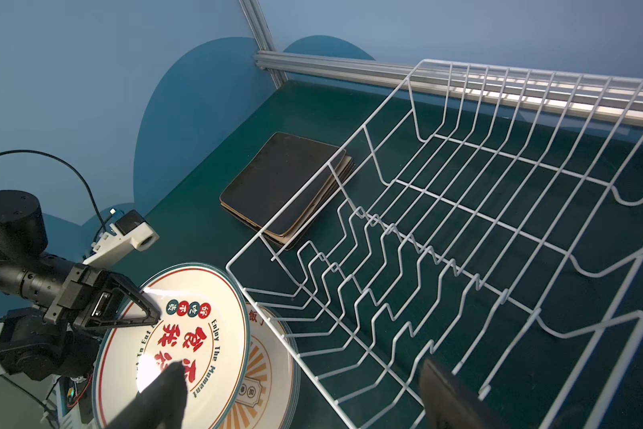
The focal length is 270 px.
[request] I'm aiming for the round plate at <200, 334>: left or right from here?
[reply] left
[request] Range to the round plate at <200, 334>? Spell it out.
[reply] thirty-one centimetres
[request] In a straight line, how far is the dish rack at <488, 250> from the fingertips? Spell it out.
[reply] thirty-five centimetres
